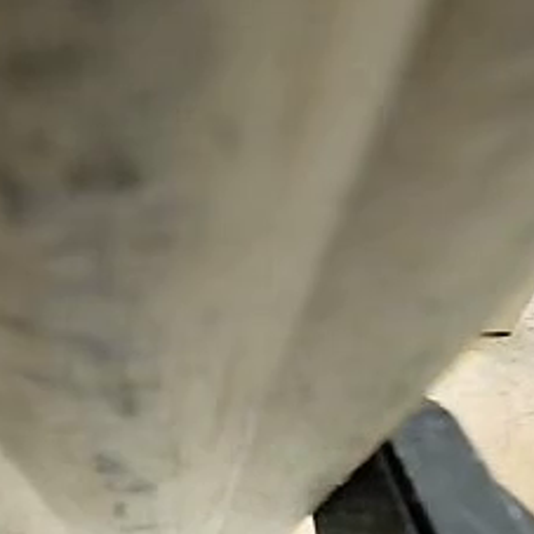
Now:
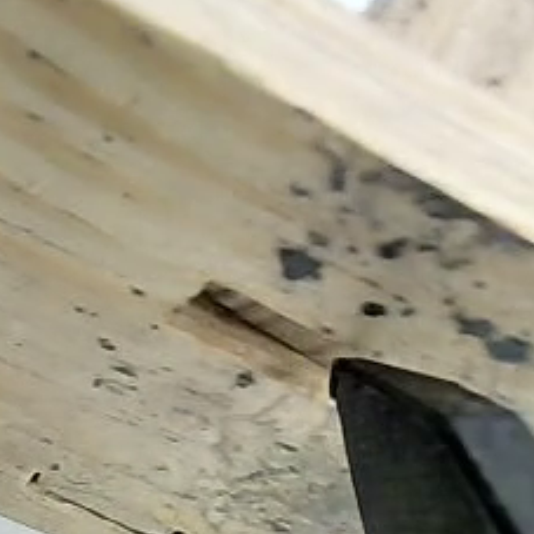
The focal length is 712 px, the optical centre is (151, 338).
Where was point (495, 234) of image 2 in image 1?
moved
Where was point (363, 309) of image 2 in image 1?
moved
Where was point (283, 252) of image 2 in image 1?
moved
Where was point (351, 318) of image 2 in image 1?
moved
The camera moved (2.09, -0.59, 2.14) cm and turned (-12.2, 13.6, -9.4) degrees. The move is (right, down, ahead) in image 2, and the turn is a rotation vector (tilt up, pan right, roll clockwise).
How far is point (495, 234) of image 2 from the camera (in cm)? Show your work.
In image 1: it moved, so can't triangulate
Depth by eye ≈ 7.3 cm
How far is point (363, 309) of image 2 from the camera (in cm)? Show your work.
In image 1: it moved, so can't triangulate
Depth by eye ≈ 8.9 cm
